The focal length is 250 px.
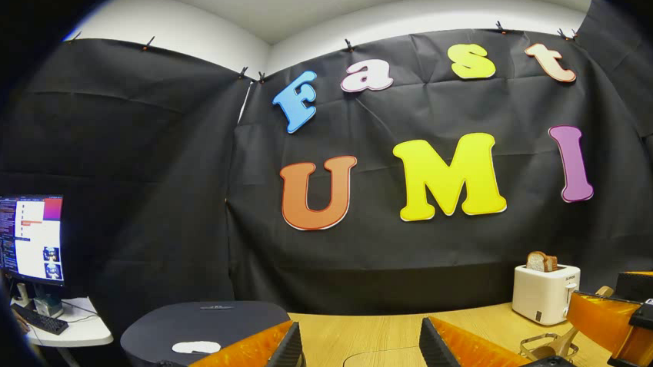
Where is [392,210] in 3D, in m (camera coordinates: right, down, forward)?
(0.206, 0.095, 0.739)

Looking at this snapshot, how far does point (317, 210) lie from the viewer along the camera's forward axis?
0.861 meters

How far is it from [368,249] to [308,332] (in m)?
0.345

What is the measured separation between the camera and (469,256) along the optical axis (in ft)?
1.948

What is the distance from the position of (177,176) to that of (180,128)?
247mm

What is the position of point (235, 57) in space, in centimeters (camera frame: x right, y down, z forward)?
(-60.3, -93.5, 131.1)

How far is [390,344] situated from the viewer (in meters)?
0.445

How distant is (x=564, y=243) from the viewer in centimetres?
45.2

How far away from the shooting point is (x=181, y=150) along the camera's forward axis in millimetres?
930

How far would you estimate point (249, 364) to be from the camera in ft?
0.268

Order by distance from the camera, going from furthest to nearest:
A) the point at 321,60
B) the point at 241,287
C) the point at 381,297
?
1. the point at 321,60
2. the point at 241,287
3. the point at 381,297

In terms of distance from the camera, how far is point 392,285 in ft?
2.221

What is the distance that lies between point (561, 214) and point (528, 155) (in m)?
0.232

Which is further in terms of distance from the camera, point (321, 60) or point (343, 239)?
point (321, 60)

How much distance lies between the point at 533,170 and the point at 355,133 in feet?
2.051

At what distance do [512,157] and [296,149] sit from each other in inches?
31.16

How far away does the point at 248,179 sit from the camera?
3.370 feet

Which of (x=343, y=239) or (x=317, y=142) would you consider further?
(x=317, y=142)

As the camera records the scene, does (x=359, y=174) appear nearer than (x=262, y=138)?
Yes

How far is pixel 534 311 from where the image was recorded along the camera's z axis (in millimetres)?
359

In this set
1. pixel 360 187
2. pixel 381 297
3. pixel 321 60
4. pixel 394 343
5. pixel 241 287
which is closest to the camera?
pixel 394 343

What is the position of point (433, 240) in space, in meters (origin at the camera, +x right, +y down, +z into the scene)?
(0.315, 0.187, 0.655)

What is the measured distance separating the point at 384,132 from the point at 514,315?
78.1cm
